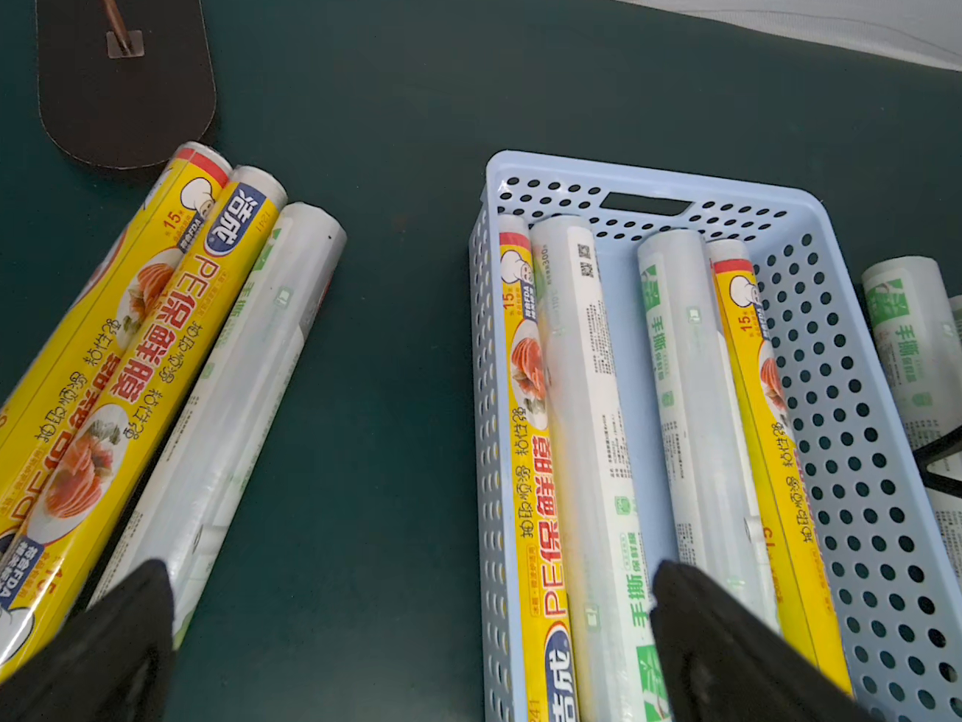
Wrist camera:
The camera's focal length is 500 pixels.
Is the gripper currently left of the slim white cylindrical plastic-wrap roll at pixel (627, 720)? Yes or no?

yes

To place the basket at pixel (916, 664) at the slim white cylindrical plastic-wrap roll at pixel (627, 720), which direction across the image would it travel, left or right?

left

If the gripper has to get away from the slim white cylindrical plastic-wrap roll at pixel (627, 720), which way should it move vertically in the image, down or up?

up

